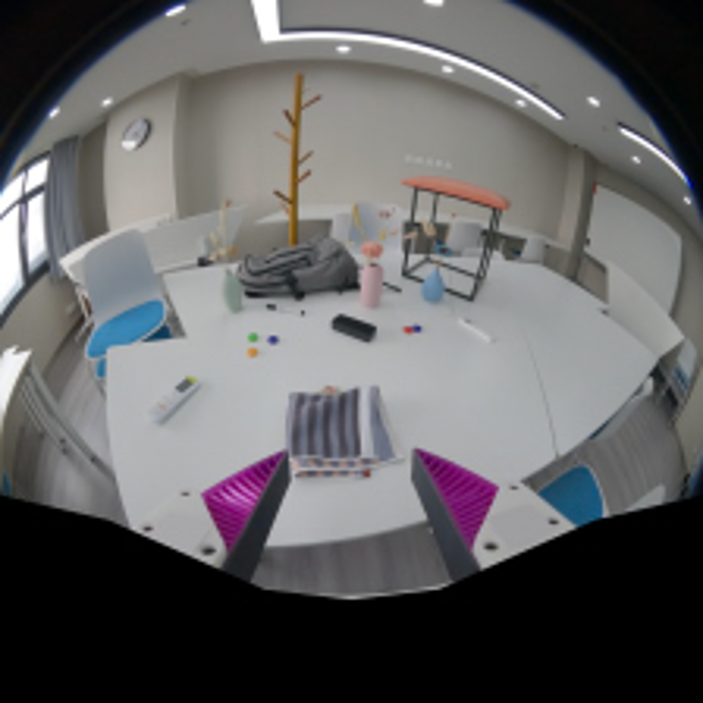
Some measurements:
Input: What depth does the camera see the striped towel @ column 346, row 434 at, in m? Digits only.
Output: 0.523
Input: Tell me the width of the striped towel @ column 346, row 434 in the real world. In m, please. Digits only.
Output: 0.200
